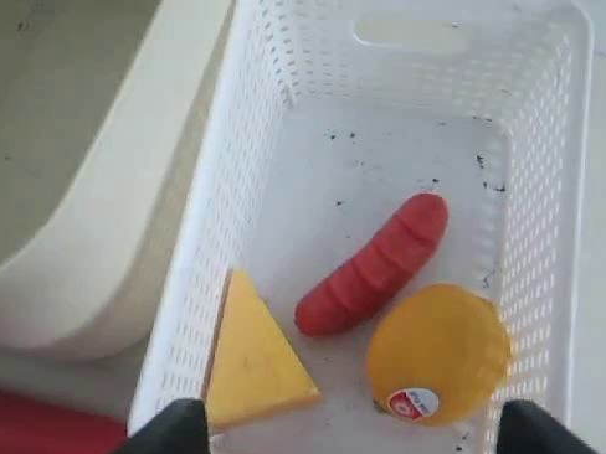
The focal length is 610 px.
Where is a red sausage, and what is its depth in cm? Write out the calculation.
Pixel: (359, 288)
Endpoints: (307, 334), (445, 206)
Size in the image = √((445 - 307)² + (334 - 206)²) = 188 px
Actual size ≈ 9.1 cm
Depth = focal length × actual size / size in the image = 610 × 9.1 / 188 = 29.5 cm
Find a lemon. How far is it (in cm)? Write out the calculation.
Pixel: (440, 354)
Endpoints: (385, 409), (491, 304)
Size in the image = √((491 - 385)² + (409 - 304)²) = 149 px
Actual size ≈ 6.3 cm
Depth = focal length × actual size / size in the image = 610 × 6.3 / 149 = 25.8 cm
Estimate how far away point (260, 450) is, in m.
0.28
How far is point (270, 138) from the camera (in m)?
0.31
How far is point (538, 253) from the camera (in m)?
0.25
